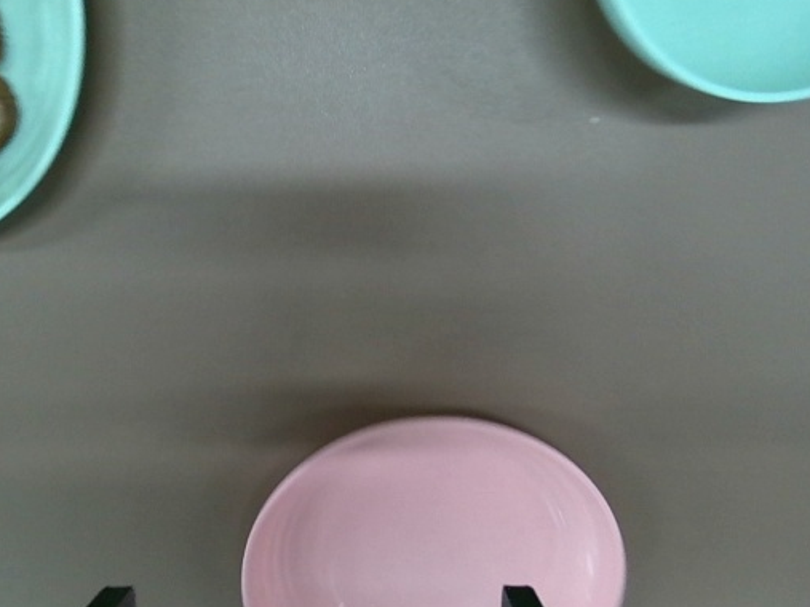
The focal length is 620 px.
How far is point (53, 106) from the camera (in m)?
0.249
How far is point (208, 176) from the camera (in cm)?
27.0
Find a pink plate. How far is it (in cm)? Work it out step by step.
Location: (435, 569)
Endpoints: (242, 575), (625, 575)
Size in the image = 625 - 242 = 383 px
Actual size ≈ 19.9 cm
Distance = focal length × actual size / size in the image = 620 × 19.9 / 383 = 32.2 cm
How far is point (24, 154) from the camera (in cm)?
25.5
